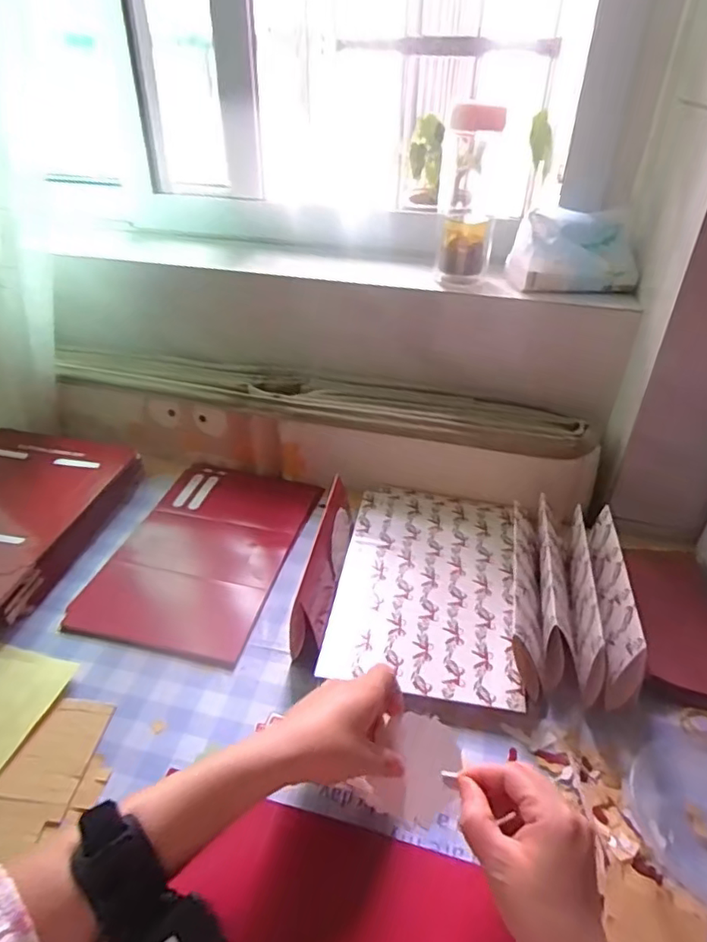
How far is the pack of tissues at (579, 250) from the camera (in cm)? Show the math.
Edge pixels: (504, 267), (637, 270)
True size ≈ 15.1 cm
Apparent size = √((637 - 504)² + (270 - 267)²) = 133 px
Focal length ≈ 590 px
Depth = focal length · true size / apparent size = 590 · 15.1 / 133 = 67.0 cm
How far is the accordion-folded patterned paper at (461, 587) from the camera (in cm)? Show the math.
Edge pixels: (322, 639), (645, 639)
True size ≈ 31.6 cm
Apparent size = 645 - 322 = 323 px
Depth = focal length · true size / apparent size = 590 · 31.6 / 323 = 57.7 cm
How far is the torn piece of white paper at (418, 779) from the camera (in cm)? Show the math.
Edge pixels: (435, 717), (376, 812)
True size ≈ 8.2 cm
Apparent size = √((435 - 376)² + (812 - 717)²) = 112 px
Depth = focal length · true size / apparent size = 590 · 8.2 / 112 = 43.2 cm
